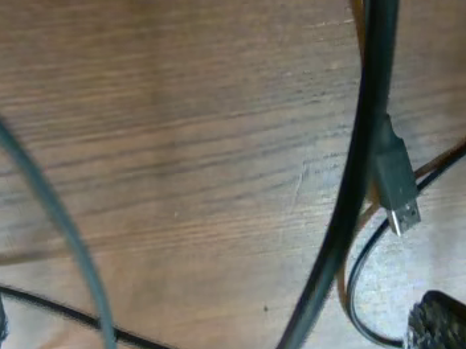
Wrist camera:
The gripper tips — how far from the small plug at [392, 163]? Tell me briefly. 4.1 inches from the fingertips.
